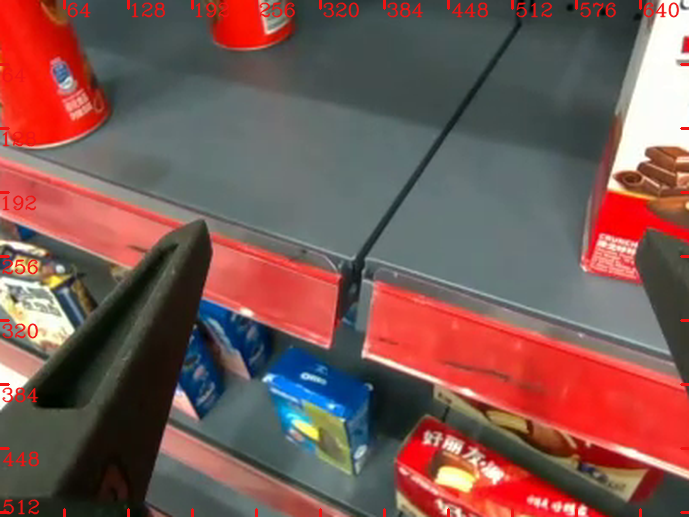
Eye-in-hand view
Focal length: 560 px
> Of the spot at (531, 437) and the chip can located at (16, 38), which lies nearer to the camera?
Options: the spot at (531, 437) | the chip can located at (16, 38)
the chip can located at (16, 38)
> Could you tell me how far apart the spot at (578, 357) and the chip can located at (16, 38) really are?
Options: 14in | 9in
14in
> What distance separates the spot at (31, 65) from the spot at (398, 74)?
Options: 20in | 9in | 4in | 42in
9in
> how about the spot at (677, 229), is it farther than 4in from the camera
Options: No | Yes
Yes
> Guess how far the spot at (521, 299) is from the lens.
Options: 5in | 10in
10in
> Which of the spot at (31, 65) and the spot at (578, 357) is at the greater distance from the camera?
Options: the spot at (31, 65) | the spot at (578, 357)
the spot at (31, 65)
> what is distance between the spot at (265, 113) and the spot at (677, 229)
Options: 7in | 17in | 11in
11in
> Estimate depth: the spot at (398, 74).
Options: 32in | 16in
16in
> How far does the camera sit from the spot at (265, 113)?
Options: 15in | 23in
15in
